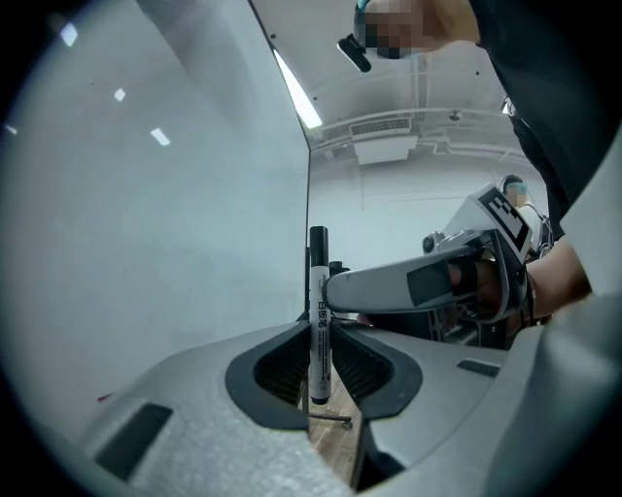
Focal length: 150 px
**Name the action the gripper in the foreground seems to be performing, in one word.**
Grasping

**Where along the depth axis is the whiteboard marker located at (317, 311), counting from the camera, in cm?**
11.2cm.

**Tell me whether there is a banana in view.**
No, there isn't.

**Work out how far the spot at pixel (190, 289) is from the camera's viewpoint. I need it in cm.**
15.2cm.

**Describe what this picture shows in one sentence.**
A gripper holds a black-capped marker upright next to a large white glossy surface, while a person in dark clothing operates another gripper device on the right.

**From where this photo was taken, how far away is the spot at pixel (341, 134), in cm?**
207.9cm.

